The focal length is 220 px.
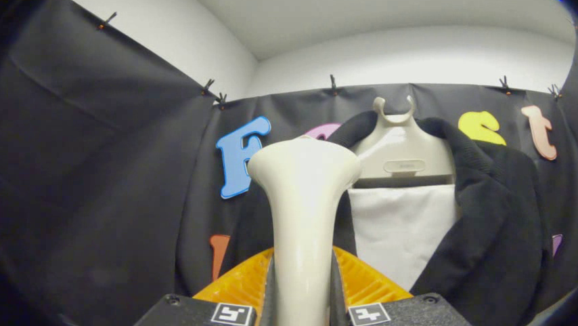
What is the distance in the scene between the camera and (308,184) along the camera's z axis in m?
0.132

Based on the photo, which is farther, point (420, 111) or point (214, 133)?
point (214, 133)

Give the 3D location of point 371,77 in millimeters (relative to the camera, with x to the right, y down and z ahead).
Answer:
(492, -600, 1169)

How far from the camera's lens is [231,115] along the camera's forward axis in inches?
38.98

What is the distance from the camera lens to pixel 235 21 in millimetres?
1469

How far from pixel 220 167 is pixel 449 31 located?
1925mm

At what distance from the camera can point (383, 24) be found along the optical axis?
1302 millimetres

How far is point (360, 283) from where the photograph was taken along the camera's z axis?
3.41 inches

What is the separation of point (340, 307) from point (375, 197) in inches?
6.02

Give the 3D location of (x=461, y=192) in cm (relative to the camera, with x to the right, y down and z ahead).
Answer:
(16.3, 3.3, 15.7)

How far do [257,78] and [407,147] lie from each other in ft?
5.961

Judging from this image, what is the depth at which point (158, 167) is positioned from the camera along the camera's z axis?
71.9cm

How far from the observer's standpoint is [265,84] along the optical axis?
1678 millimetres

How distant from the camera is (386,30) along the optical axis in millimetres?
1331

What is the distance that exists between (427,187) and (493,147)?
0.128 m

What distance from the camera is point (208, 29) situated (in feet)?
4.480

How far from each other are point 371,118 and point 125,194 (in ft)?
2.492

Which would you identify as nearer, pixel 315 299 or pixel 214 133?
pixel 315 299

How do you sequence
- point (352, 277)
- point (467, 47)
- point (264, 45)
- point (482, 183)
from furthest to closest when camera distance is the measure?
point (264, 45) → point (467, 47) → point (482, 183) → point (352, 277)

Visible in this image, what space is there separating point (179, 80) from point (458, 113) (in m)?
1.180

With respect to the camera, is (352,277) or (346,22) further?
(346,22)

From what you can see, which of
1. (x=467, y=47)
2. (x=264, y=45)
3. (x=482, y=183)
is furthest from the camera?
(x=264, y=45)

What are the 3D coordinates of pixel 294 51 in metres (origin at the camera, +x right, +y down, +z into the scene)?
(0.026, -1.182, 1.770)
